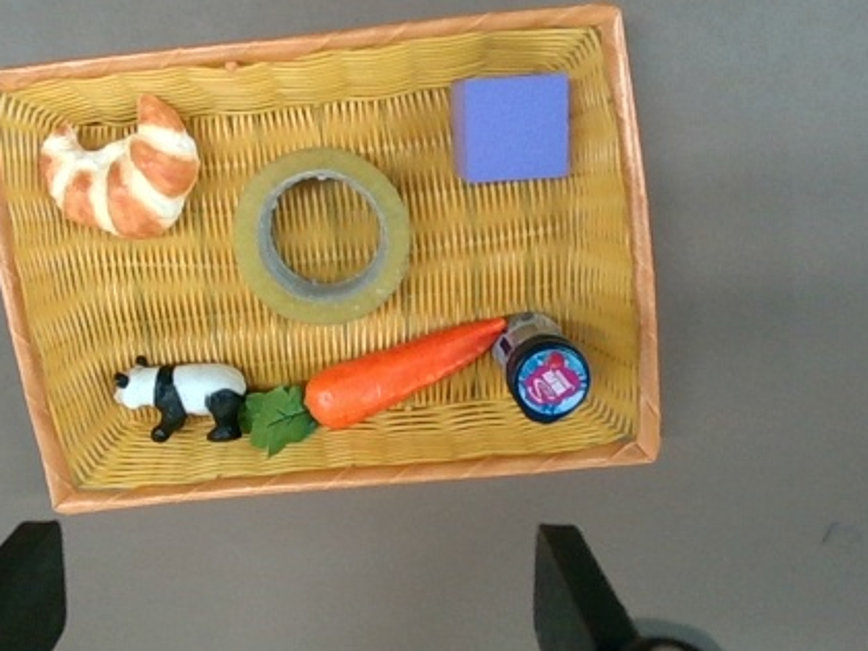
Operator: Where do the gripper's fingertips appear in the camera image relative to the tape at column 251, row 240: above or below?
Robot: Below
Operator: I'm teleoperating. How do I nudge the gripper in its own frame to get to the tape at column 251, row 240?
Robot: Left 5.1cm; up 5.0cm; forward 34.0cm
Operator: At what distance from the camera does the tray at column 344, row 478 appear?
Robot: Around 50.7cm
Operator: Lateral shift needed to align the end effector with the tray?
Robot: Right 0.6cm
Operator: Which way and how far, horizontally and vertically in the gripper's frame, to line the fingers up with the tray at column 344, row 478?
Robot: Right 0.6cm; down 10.0cm
